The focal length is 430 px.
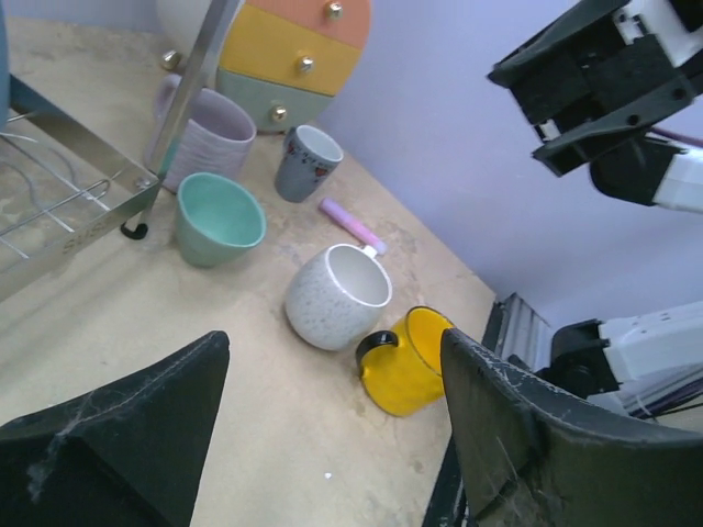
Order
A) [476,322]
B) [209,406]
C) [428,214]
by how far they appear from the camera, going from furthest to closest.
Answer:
[428,214], [476,322], [209,406]

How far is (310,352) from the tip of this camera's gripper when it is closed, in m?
0.29

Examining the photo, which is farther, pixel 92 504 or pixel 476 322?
pixel 476 322

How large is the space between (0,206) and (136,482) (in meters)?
0.36

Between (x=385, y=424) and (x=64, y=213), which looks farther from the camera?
(x=385, y=424)

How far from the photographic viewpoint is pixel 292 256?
51.5cm

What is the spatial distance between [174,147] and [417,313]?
275 mm

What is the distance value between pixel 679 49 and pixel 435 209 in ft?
1.81

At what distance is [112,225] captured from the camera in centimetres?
32.2

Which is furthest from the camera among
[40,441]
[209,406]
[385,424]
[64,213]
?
[385,424]

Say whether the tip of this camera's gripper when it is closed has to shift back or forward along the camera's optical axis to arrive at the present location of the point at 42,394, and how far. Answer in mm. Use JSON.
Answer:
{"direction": "forward", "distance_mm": 125}

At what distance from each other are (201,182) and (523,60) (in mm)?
300

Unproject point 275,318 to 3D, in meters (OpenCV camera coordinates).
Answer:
(-0.083, 0.052, 0.433)

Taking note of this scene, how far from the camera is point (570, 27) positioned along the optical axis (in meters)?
0.28

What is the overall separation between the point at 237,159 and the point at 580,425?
0.45 metres

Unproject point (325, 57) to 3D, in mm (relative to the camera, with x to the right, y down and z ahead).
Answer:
(-43, -290, 588)

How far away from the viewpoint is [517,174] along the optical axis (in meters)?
0.74

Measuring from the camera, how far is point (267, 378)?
38.3 centimetres

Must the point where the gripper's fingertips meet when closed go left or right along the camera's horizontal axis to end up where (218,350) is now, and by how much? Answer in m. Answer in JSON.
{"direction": "left", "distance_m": 0.036}

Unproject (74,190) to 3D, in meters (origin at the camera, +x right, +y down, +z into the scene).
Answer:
(-0.260, -0.071, 0.389)

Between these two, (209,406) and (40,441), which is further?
(209,406)

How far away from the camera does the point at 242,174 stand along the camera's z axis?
56.1 centimetres

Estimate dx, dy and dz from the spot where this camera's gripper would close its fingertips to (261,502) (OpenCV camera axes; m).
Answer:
(-0.062, 0.148, 0.164)

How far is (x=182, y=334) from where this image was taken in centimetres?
36.1

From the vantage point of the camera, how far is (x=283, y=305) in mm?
454

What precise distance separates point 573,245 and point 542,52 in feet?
1.76

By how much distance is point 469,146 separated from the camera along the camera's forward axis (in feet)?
2.50
